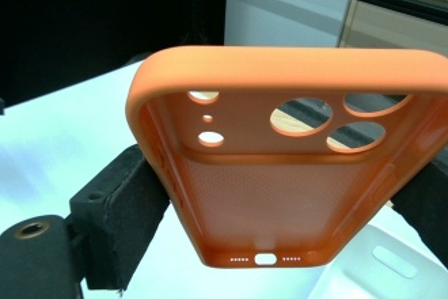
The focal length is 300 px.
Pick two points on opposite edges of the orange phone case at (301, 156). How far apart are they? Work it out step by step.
Actual size ≈ 7.0 cm
Endpoints: (145, 156), (433, 156)
Size in pixels = 433 − 145 = 288 px
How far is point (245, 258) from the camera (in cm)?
17.4
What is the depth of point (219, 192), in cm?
9.8
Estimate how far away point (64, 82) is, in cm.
118.8
